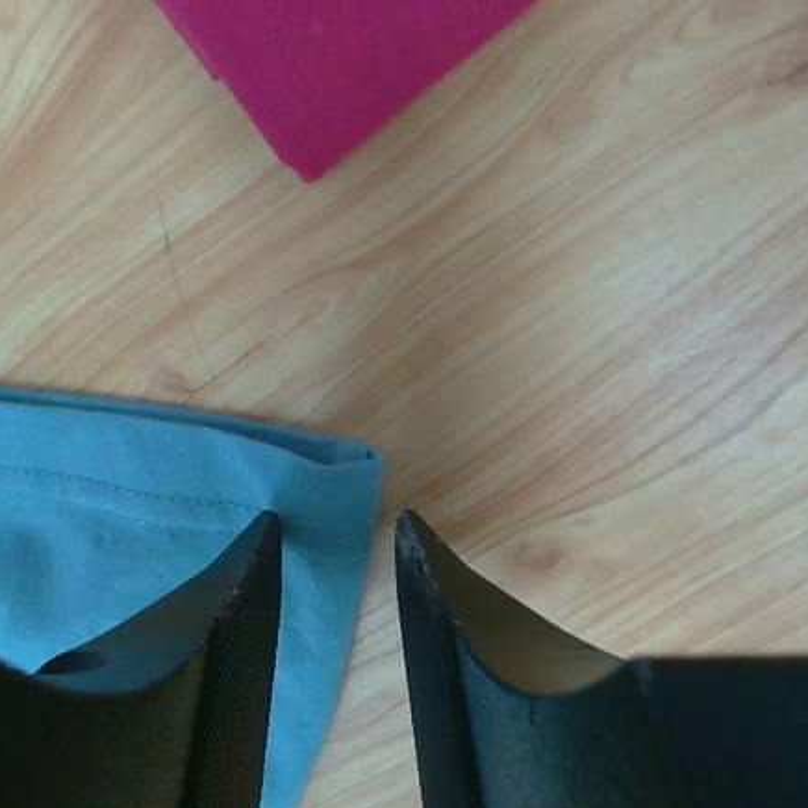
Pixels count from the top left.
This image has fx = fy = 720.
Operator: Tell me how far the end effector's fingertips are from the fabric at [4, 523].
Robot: About 83 millimetres from the fabric at [4, 523].
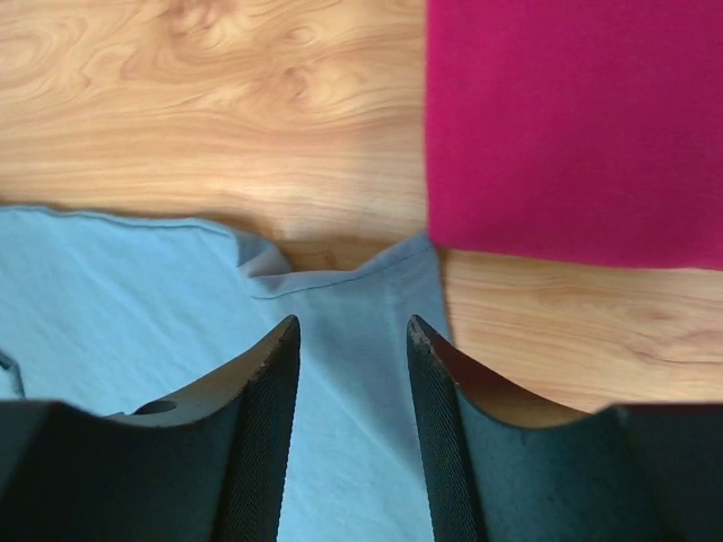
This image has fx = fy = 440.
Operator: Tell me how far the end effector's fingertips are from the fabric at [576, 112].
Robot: About 95 millimetres from the fabric at [576, 112].
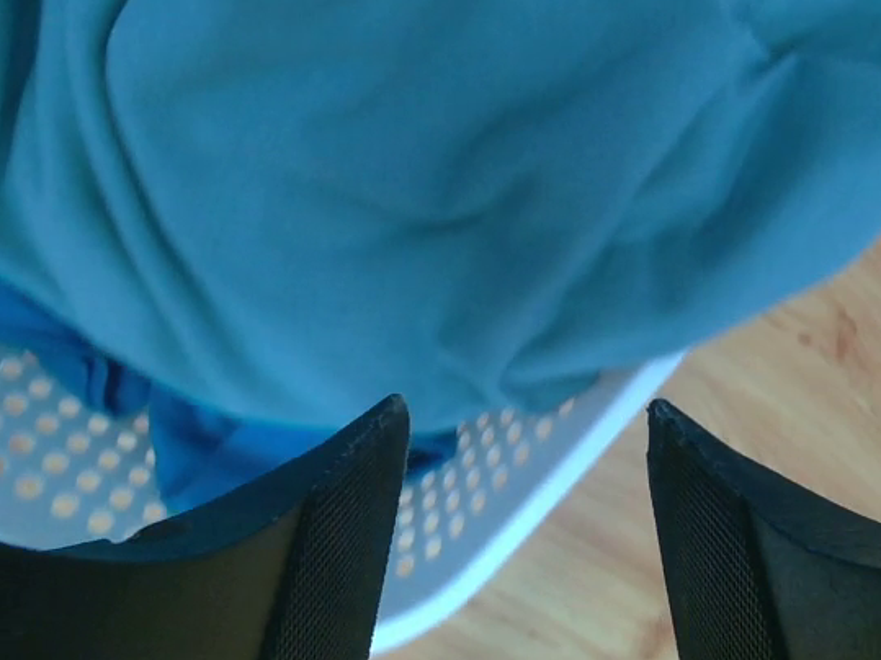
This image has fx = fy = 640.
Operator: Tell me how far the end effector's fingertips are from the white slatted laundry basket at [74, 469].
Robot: About 164 millimetres from the white slatted laundry basket at [74, 469].
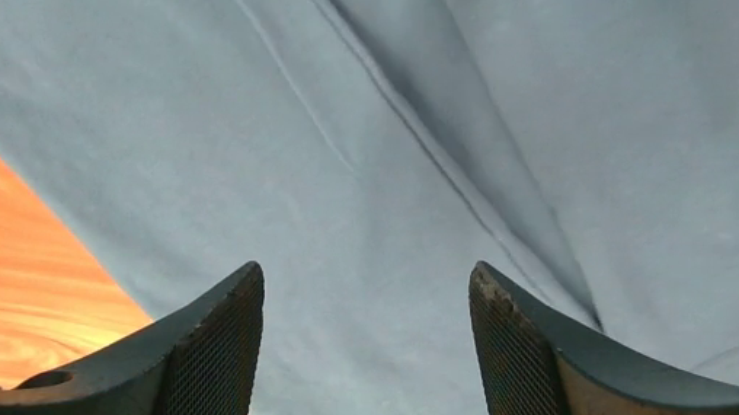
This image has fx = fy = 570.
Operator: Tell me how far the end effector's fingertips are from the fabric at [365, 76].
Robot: About 83 millimetres from the fabric at [365, 76].
